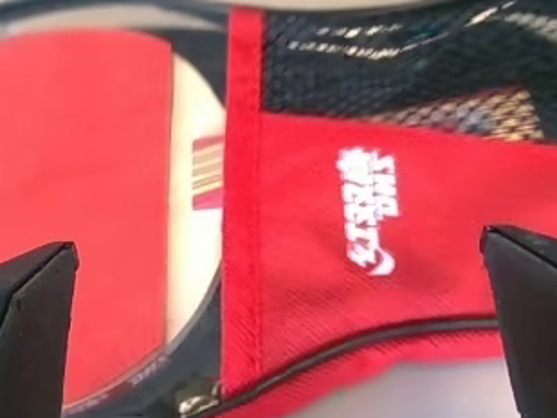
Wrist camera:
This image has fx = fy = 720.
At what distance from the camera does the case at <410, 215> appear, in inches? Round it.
Approximately 8 inches.
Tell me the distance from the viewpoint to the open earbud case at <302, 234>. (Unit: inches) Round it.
Not in the image.
